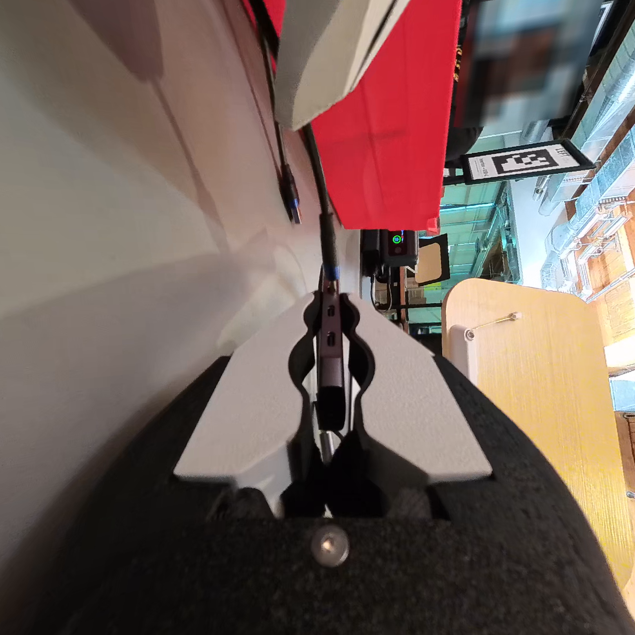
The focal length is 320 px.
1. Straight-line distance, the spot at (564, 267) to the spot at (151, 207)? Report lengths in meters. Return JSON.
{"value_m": 5.629}
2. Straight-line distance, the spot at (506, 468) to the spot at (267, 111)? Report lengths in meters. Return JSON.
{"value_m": 0.209}
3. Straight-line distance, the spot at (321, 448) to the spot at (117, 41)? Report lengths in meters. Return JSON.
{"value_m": 0.250}
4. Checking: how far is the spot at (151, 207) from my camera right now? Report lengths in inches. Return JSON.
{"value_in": 4.1}
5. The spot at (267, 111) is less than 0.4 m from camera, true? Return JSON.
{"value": true}
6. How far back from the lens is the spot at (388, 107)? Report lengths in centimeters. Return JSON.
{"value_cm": 20.3}
